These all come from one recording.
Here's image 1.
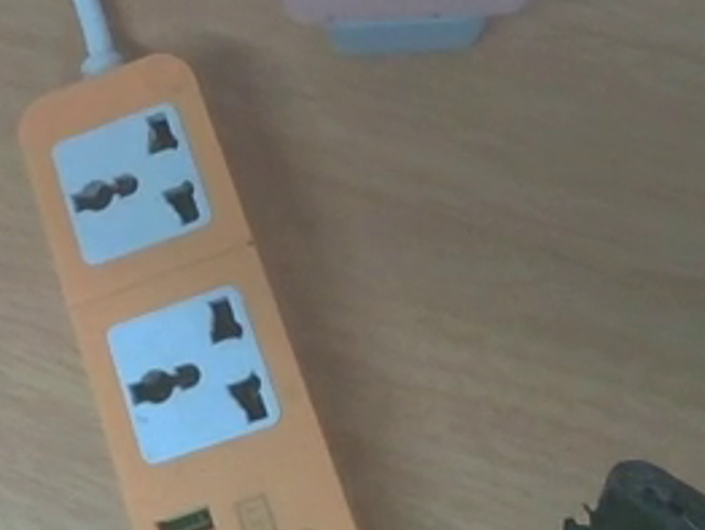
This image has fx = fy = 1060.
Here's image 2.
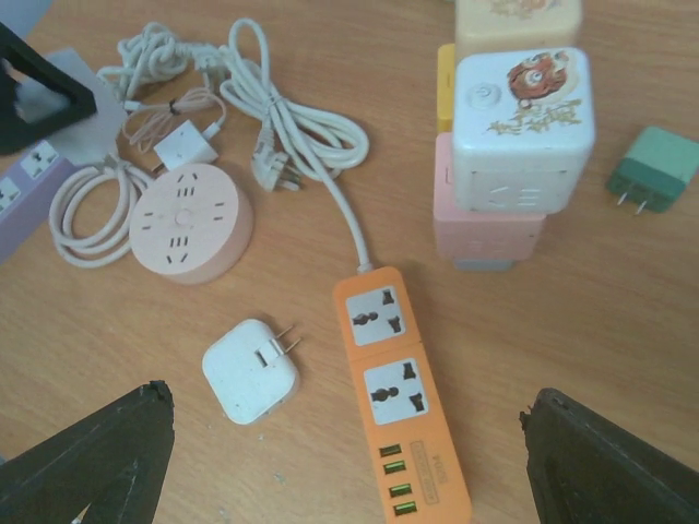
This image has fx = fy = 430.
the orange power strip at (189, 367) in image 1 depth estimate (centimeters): 25.0
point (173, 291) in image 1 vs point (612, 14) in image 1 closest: point (173, 291) in image 1
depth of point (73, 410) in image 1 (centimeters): 28.0
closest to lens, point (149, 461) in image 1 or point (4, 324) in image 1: point (149, 461) in image 1
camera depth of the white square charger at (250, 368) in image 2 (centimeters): 30.4
